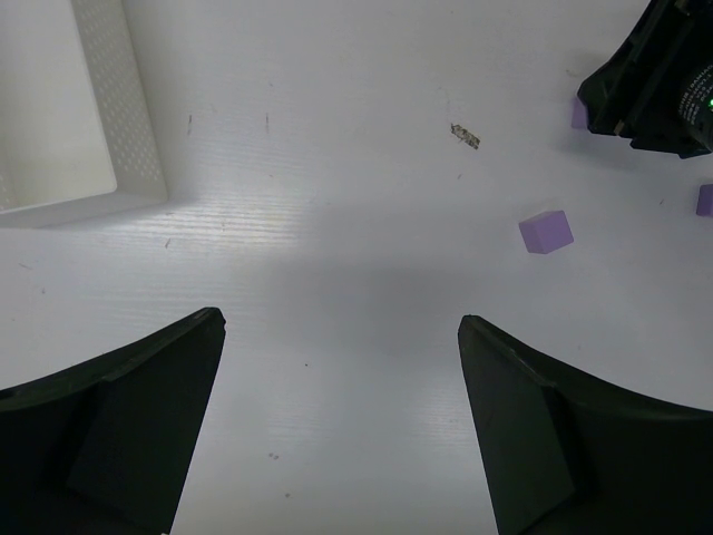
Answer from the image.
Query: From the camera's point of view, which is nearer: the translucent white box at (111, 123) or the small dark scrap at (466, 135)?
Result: The translucent white box.
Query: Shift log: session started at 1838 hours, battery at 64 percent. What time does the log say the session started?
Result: 1838 hours
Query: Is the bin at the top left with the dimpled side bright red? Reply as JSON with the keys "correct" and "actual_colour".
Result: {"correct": false, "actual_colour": "white"}
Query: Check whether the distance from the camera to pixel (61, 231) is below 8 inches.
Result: Nope.
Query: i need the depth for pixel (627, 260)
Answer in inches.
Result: Approx. 16.5 inches.
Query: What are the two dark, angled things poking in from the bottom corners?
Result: The gripper's fingers
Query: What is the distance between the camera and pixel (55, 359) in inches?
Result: Approx. 14.6 inches.
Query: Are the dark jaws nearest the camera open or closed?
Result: Open
